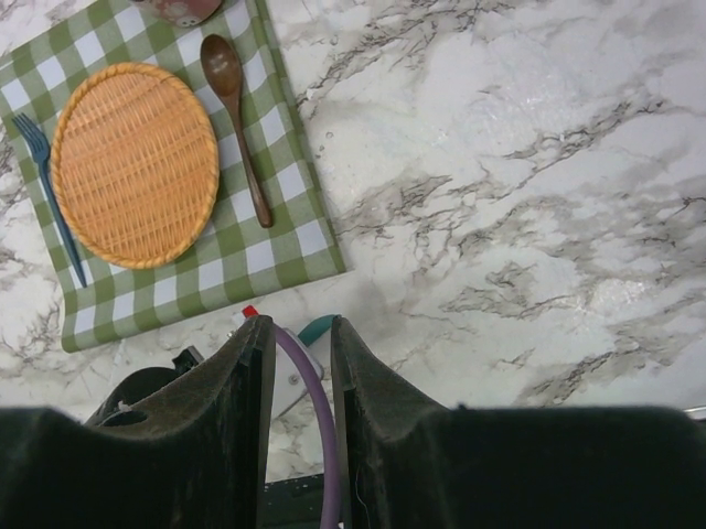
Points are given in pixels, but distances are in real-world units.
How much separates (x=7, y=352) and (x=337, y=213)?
0.42m

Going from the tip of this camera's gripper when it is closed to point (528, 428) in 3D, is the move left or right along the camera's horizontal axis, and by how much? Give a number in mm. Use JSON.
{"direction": "right", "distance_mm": 28}

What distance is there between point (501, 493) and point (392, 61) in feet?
1.23

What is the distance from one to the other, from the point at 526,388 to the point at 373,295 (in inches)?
5.33

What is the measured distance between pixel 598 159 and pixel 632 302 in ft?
0.34

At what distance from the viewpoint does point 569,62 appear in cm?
33.6

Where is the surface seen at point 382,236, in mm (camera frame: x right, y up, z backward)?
(22, 22, -384)

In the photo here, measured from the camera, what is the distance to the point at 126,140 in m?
0.42

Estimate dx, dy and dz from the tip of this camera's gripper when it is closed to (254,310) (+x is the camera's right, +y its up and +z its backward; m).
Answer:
(-0.071, -0.020, -0.266)

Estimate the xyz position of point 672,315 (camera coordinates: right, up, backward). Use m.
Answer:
(0.217, -0.035, -0.341)

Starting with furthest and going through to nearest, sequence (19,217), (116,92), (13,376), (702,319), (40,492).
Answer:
1. (13,376)
2. (19,217)
3. (116,92)
4. (702,319)
5. (40,492)

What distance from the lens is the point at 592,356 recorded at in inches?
14.04

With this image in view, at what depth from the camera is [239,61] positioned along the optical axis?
0.39 meters

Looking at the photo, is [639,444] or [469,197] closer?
[639,444]

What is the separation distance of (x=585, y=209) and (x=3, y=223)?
1.817ft

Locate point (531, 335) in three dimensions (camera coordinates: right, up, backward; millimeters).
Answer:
(132, -53, -366)

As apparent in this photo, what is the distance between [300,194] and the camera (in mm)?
382

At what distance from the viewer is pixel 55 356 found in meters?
0.49

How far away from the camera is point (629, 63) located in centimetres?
32.8

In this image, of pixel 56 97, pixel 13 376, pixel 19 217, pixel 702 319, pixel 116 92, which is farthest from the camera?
pixel 13 376

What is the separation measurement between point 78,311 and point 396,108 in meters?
0.36

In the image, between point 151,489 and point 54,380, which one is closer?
point 151,489

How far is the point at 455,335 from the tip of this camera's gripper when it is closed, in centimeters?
25.3

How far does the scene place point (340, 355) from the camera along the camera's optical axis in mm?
108

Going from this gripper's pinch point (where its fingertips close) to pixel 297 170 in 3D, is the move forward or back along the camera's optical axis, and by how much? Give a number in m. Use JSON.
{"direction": "forward", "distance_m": 0.230}

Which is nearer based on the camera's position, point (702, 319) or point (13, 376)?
point (702, 319)

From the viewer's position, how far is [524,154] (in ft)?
1.15
